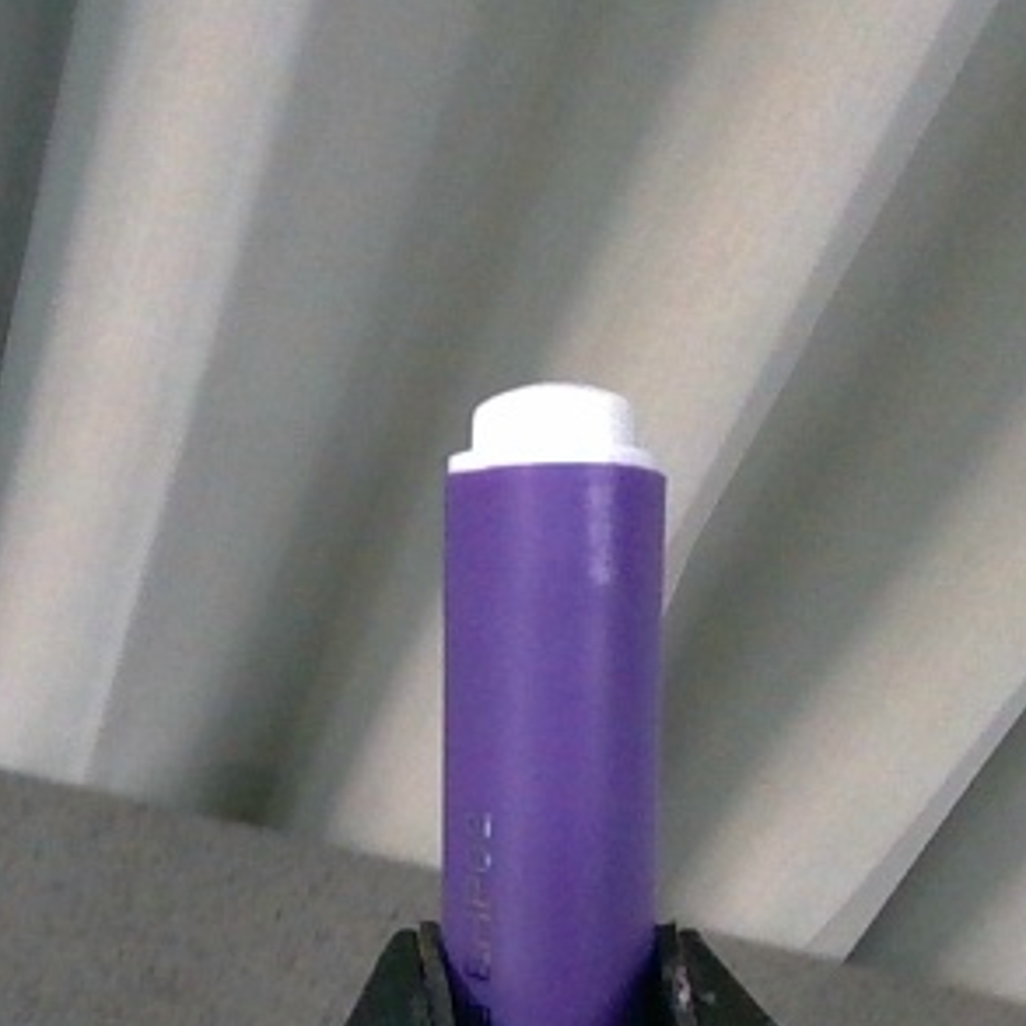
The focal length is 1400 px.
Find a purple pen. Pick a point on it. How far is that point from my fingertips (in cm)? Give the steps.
Where the fingertips would meet: at (528, 987), depth ≈ 10.2 cm
Purple pen: at (551, 488), depth ≈ 9.1 cm
Ahead = object depth − fingertip depth = 9.1 − 10.2 = -1.1 cm
Right of the fingertips ≈ 0.1 cm
Down from the fingertips ≈ -3.5 cm
Distance = √(ahead² + right² + down²) = √((-1.1)² + 0.1² + (-3.5)²) = 3.7 cm
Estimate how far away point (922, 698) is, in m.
0.43
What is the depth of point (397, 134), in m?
0.35
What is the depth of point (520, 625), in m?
0.09
